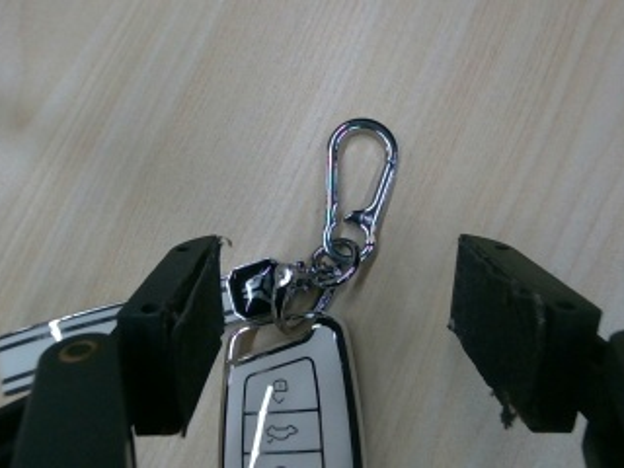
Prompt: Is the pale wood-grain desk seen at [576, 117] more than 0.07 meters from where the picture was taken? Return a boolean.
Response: True

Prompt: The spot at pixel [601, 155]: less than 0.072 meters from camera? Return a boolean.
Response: False

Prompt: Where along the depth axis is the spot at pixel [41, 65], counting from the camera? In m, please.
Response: The spot at pixel [41, 65] sits about 0.154 meters away.

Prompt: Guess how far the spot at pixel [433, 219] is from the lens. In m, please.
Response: 0.129 meters.

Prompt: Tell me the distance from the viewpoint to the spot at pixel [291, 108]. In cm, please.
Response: Around 13.9 centimeters.

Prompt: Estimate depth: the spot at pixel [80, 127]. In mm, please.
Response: I'd estimate 148 millimeters.

